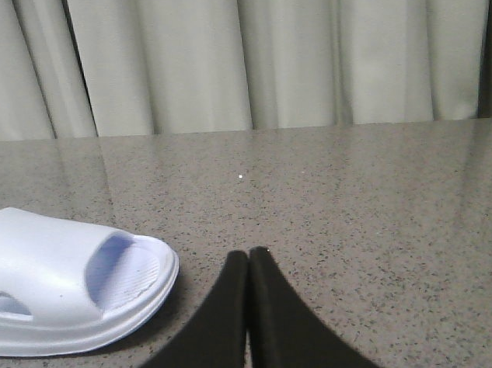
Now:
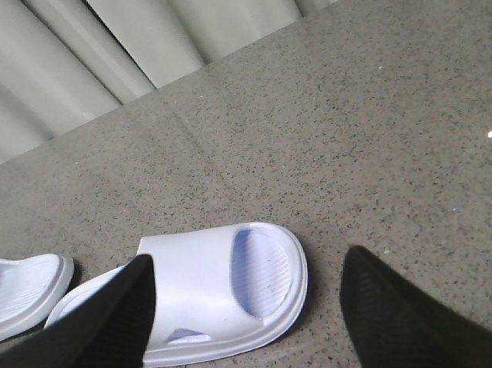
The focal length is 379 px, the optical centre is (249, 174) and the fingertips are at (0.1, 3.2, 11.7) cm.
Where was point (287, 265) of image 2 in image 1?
[155, 273]
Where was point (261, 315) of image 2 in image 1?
[104, 308]
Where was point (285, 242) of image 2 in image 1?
[164, 252]
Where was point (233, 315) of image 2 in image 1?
[73, 293]
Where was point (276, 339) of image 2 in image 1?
[108, 346]
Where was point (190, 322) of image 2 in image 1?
[18, 288]
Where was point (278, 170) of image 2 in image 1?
[184, 215]
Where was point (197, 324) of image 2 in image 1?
[25, 293]
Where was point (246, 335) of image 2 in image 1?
[76, 327]
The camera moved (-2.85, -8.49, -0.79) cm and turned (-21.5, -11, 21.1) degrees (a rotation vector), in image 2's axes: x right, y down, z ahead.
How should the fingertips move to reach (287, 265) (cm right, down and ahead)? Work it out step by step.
Match in image 1: (155, 273)
Lens distortion: small
With the camera's turn undone = (155, 273) rotated by (21.5, 11, -21.1) degrees = (245, 143)
Disparity in y = 143 - 265 = -122 px
Pixels from centre = 143 - 174 = -31 px
Depth = (focal length × move down - pixels from centre × move ahead) / disparity = (379 × (-8.49) - (-31) × (-0.79)) / (-122) = (-3217.71 - 24.49) / (-122) = -3242.2 / (-122) = 26.6 cm
Right of the camera = (x - centre x) × depth / focal length = (287 - 249) × 26.6 / 379 = 2.7 cm
Down from the camera = (y - centre y) × depth / focal length = (265 - 174) × 26.6 / 379 = 6.4 cm
From the fingertips = (right, down, depth) - fingertips = (2.7, 6.4, 26.6) - (0.1, 3.2, 11.7) = (2.6, 3.2, 14.9) cm
Between the fingers? no
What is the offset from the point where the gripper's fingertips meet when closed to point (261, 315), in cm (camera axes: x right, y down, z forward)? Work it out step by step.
Match in image 1: (104, 308)
Lens distortion: small
With the camera's turn undone = (104, 308) rotated by (21.5, 11, -21.1) degrees = (215, 186)
Disparity in y = 186 - 315 = -129 px
Pixels from centre = 186 - 174 = 12 px
Depth = (focal length × move down - pixels from centre × move ahead) / disparity = (379 × (-8.49) - 12 × (-0.79)) / (-129) = (-3217.71 - (-9.48)) / (-129) = -3208.23 / (-129) = 24.9 cm
Right of the camera = (x - centre x) × depth / focal length = (261 - 249) × 24.9 / 379 = 0.8 cm
Down from the camera = (y - centre y) × depth / focal length = (315 - 174) × 24.9 / 379 = 9.3 cm
From the fingertips = (right, down, depth) - fingertips = (0.8, 9.3, 24.9) - (0.1, 3.2, 11.7) = (0.7, 6.1, 13.2) cm
Between the fingers? no
